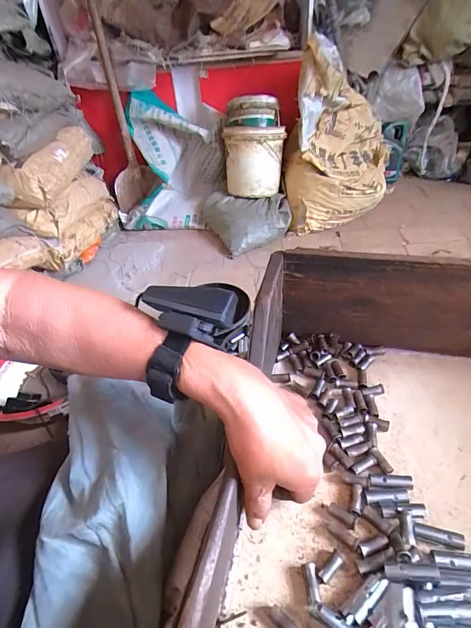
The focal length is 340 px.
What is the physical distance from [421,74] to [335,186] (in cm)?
102.1

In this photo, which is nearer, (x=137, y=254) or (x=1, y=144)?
(x=1, y=144)

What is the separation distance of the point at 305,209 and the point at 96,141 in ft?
3.23

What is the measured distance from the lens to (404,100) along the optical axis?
202.3cm

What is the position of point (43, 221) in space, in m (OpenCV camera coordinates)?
(-0.663, -0.318, 1.176)

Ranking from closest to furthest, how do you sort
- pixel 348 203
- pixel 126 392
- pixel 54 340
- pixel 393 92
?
pixel 54 340
pixel 126 392
pixel 348 203
pixel 393 92

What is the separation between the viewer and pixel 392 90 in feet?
6.43

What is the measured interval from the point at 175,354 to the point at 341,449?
20.2cm

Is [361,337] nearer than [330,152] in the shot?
Yes

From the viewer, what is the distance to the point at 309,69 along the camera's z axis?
1639 mm

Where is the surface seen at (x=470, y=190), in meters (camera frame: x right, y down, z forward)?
(1.205, -0.630, 1.750)

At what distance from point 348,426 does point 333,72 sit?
5.622ft

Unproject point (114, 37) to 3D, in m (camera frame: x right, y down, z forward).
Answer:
(-0.452, -1.032, 1.274)

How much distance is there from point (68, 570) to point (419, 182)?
2234mm

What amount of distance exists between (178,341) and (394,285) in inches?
10.02

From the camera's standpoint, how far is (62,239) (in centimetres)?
121.5

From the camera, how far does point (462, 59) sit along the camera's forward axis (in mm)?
1851

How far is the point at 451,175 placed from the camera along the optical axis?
196.7 cm

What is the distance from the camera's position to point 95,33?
124.9 centimetres

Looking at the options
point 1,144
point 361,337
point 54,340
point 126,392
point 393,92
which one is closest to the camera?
point 54,340

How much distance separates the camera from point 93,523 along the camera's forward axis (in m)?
0.27

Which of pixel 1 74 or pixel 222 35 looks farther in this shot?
pixel 222 35

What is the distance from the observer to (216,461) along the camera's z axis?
0.34 metres
